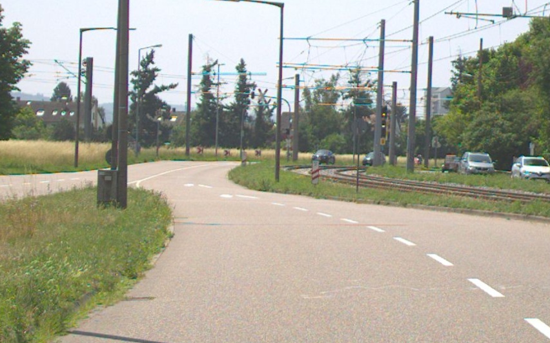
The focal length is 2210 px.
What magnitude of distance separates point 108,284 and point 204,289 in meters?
1.14

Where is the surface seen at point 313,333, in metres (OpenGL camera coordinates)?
(0.30, -1.26, -17.28)

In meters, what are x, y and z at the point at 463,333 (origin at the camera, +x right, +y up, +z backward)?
(1.47, -1.25, -17.16)

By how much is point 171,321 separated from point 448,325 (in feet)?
7.98

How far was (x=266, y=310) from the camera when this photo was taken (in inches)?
775

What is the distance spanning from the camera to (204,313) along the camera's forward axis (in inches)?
770

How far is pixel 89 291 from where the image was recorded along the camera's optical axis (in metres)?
20.6

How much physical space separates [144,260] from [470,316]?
809cm

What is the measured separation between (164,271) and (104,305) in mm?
5850

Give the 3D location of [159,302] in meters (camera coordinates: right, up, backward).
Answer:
(-1.07, -1.22, -20.68)

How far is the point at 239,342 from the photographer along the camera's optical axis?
16.7 meters

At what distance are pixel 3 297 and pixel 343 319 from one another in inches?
114

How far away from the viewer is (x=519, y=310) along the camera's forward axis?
761 inches

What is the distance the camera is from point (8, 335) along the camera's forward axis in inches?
605

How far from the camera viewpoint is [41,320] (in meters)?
16.0

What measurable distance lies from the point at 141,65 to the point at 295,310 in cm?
2846

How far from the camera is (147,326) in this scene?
18063 mm

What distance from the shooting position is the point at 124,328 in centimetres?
1801
